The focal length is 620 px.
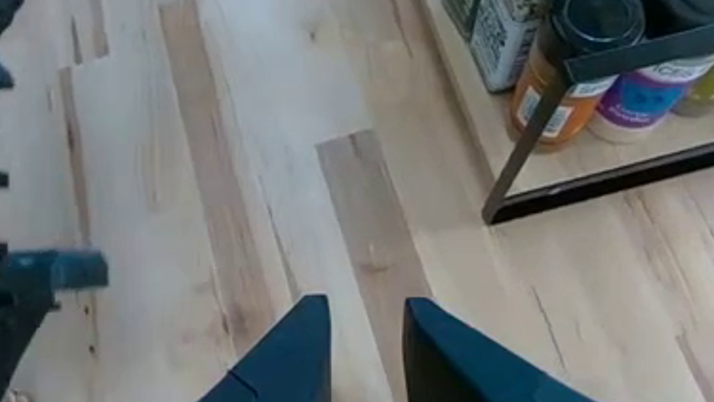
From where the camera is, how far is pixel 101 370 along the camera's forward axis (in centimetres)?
38.4

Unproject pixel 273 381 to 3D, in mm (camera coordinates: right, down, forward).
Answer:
(-10, 21, 71)

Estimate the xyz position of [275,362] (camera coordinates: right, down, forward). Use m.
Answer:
(-0.010, 0.020, 0.077)

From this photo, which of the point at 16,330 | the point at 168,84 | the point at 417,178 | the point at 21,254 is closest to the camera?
the point at 21,254

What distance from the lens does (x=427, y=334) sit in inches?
3.49

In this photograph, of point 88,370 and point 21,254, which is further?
point 88,370

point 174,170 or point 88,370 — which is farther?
point 174,170

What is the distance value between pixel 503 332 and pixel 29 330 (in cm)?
27.9

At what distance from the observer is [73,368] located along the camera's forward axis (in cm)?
38.4

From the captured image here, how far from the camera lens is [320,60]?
0.466 m

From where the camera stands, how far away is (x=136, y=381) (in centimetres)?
38.1

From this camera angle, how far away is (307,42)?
18.57 inches

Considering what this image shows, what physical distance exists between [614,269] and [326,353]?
1.185ft

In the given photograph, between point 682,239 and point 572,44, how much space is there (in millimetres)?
188

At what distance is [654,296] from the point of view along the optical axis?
39.7 cm

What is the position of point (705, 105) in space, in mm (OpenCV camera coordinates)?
(202, -55, 374)

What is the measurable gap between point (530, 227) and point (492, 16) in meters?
0.140

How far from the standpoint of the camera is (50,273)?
287 mm

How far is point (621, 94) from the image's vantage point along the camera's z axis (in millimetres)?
344

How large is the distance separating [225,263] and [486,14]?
22.5 cm

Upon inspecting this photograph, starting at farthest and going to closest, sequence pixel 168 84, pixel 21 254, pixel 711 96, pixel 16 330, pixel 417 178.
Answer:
pixel 168 84 > pixel 417 178 > pixel 711 96 > pixel 16 330 > pixel 21 254

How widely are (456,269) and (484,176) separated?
0.069 metres

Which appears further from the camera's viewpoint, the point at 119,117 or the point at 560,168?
the point at 119,117
